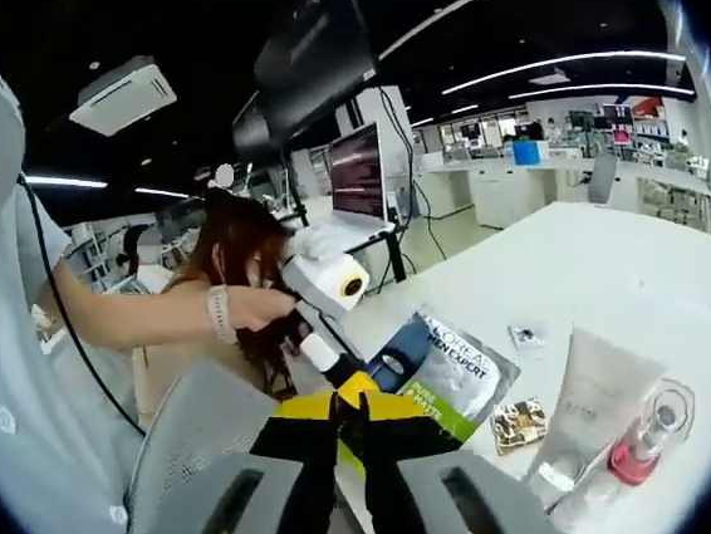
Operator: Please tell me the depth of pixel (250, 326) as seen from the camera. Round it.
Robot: 27 cm
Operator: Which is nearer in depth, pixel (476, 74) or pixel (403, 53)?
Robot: pixel (403, 53)
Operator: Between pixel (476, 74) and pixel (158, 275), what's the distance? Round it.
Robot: 549 cm
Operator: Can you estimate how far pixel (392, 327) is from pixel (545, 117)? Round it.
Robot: 571 cm
